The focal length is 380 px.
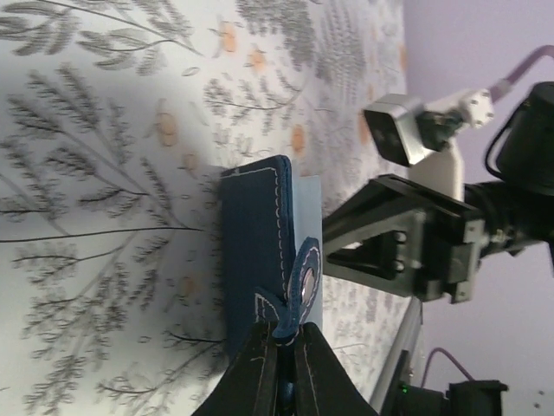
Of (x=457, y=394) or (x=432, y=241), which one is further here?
(x=457, y=394)

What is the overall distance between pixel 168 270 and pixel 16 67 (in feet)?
0.289

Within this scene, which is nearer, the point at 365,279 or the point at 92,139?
the point at 92,139

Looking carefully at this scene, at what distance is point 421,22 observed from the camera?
0.691 meters

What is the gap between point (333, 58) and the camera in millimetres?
330

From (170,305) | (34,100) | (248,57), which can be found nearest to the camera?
(34,100)

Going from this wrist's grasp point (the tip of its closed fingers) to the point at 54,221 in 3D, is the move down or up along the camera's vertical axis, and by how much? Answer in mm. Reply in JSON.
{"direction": "up", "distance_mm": 30}

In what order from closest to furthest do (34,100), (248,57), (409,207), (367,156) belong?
(34,100) < (248,57) < (409,207) < (367,156)

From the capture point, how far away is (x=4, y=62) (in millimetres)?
101

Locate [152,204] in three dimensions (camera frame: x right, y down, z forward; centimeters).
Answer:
(-4.9, -0.2, 14.8)

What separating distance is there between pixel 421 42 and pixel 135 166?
707 millimetres

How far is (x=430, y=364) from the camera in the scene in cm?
81.0

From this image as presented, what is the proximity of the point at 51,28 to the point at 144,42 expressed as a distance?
3.8 cm

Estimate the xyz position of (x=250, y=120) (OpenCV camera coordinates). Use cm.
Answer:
(-1.5, -4.9, 21.2)

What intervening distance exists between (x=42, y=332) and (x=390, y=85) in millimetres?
544

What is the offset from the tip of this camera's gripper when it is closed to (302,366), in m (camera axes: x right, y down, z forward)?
(0.002, -0.005, -0.025)

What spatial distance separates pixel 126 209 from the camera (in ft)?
0.450

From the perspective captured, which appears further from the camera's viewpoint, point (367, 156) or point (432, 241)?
point (367, 156)

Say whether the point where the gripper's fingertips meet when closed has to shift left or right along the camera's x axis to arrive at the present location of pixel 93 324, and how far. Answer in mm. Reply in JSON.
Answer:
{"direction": "left", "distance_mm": 64}

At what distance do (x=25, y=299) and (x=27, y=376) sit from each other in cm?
2.2

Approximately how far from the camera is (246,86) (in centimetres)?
20.7

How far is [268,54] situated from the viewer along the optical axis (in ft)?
0.750

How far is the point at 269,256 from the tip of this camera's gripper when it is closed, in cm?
3.4

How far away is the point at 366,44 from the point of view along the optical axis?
16.80 inches

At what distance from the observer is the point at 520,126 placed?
245 millimetres

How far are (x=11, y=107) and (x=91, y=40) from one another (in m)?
0.037

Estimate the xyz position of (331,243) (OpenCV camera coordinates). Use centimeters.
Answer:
(3.5, 2.2, 24.0)
